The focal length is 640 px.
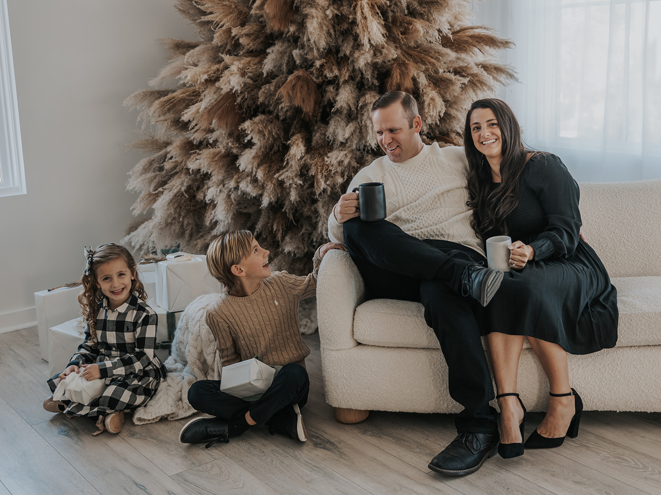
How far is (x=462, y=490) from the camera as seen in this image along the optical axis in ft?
5.03

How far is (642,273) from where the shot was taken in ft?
6.88

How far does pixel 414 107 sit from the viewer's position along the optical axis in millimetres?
2099

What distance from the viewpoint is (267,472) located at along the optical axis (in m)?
1.67

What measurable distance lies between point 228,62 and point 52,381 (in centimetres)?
141

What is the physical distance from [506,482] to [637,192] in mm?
1146

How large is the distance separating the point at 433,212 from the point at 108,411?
1178 mm

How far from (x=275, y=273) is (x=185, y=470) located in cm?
63

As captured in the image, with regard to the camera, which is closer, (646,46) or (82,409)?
(82,409)

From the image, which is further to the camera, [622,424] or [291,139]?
[291,139]

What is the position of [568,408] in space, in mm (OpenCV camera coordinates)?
(637, 430, 1694)

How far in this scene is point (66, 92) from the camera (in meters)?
3.04

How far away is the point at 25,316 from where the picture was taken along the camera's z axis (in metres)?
3.03

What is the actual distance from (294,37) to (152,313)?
1283 millimetres

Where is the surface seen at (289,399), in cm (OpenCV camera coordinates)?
(-12, 44, 183)

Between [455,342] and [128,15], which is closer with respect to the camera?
[455,342]

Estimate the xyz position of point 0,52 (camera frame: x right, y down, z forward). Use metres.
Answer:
(-1.49, -0.88, 2.91)

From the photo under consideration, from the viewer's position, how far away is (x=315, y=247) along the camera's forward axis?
9.30 feet

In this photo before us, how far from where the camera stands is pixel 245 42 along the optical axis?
267 centimetres

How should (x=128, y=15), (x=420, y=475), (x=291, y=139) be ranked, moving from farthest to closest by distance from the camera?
(x=128, y=15) > (x=291, y=139) > (x=420, y=475)

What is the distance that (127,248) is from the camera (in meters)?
3.33

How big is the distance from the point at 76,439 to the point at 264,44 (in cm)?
172

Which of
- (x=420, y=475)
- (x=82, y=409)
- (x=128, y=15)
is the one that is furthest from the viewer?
(x=128, y=15)
